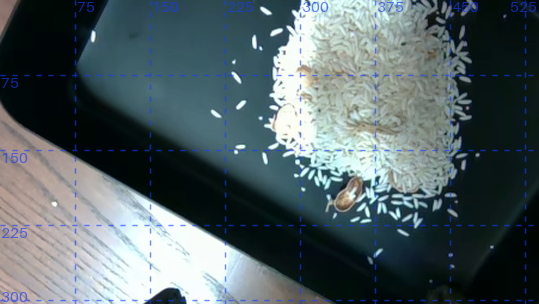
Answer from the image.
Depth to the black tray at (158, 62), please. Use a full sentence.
The photo places the black tray at (158, 62) at a depth of 209 mm.
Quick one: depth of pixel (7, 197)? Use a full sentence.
By my estimate, pixel (7, 197) is 228 mm from the camera.
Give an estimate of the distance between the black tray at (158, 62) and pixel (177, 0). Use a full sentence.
Pixel (177, 0) lies at a distance from the black tray at (158, 62) of about 33 mm.
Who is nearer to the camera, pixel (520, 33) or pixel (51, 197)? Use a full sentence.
From the camera's viewpoint, the closer of pixel (520, 33) and pixel (51, 197) is pixel (520, 33).
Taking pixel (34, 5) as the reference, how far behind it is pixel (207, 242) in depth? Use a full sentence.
Depth-wise, pixel (207, 242) exceeds pixel (34, 5) by 49 mm.
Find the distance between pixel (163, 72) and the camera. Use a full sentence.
The distance from the camera to pixel (163, 72) is 209 mm.
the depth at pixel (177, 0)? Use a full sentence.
The estimated depth of pixel (177, 0) from the camera is 204 mm.
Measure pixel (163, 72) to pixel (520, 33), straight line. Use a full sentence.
The straight-line distance between pixel (163, 72) and pixel (520, 33) is 187 mm.
